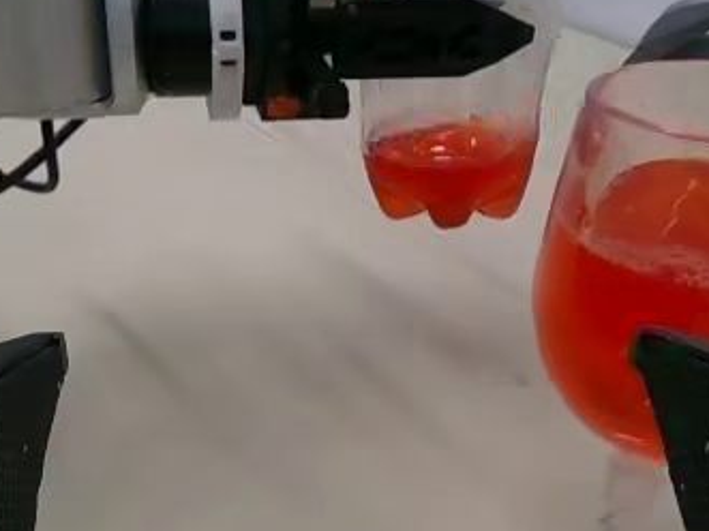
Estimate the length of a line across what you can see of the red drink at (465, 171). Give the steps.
True size ≈ 6.4 cm
Opposite edges: (374, 188), (532, 160)
Size in the image = √((532 − 374)² + (188 − 160)²) = 160 px
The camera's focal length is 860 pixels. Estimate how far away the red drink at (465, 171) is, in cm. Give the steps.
Distance from the camera = focal length × true size ÷ size in the image = 860 × 6.4 ÷ 160 = 34.4 cm
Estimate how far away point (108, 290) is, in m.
0.414
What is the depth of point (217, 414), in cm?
33.8
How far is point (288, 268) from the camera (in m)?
0.428
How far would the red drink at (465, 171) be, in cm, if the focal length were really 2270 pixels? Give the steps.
Distance from the camera = focal length × true size ÷ size in the image = 2270 × 6.4 ÷ 160 = 90.8 cm
